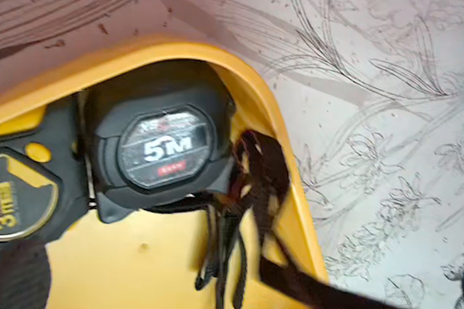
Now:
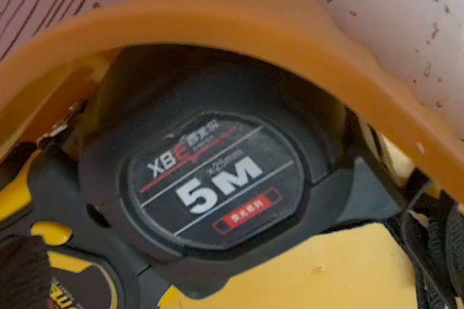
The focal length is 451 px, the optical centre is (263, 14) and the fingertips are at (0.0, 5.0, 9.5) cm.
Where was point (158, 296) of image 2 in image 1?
[73, 221]
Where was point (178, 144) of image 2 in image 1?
[162, 118]
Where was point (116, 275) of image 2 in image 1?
[60, 197]
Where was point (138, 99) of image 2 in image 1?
[164, 87]
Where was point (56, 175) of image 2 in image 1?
[65, 115]
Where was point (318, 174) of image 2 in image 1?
[215, 157]
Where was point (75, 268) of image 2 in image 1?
[36, 183]
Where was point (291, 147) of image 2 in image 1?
[211, 139]
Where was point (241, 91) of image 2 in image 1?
[212, 101]
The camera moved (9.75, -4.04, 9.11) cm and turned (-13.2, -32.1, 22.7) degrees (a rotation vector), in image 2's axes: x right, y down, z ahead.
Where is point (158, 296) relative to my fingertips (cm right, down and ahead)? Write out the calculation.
Same point in image 1: (73, 221)
Lens distortion: small
With the camera's turn undone = (73, 221) rotated by (13.2, 32.1, -22.7) degrees = (400, 105)
Shift in x = 400 - 158 = 242 px
Pixels from centre = 400 - 263 = 137 px
Depth = (focal length * move right - pixels from centre * move ahead) / shift = (451 * 9.75 - 137 * 9.11) / 242 = (4397.25 - 1248.07) / 242 = 3149.18 / 242 = 13.0 cm
Right of the camera ≈ -3.0 cm
Down from the camera ≈ 7.6 cm
From the fingertips = (right, down, depth) - fingertips = (-3.0, 7.6, 13.0) - (0.0, 5.0, 9.5) = (-3.0, 2.6, 3.5) cm
Between the fingers? no
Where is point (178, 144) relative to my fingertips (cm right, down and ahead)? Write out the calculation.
Same point in image 1: (162, 118)
Lens distortion: small
With the camera's turn undone = (162, 118) rotated by (13.2, 32.1, -22.7) degrees = (445, -6)
Shift in x = 445 - 178 = 267 px
Pixels from centre = 445 - 263 = 182 px
Depth = (focal length * move right - pixels from centre * move ahead) / shift = (451 * 9.75 - 182 * 9.11) / 267 = (4397.25 - 1658.02) / 267 = 2739.23 / 267 = 10.3 cm
Right of the camera ≈ -1.9 cm
Down from the camera ≈ 2.8 cm
From the fingertips = (right, down, depth) - fingertips = (-1.9, 2.8, 10.3) - (0.0, 5.0, 9.5) = (-1.9, -2.2, 0.8) cm
Between the fingers? no
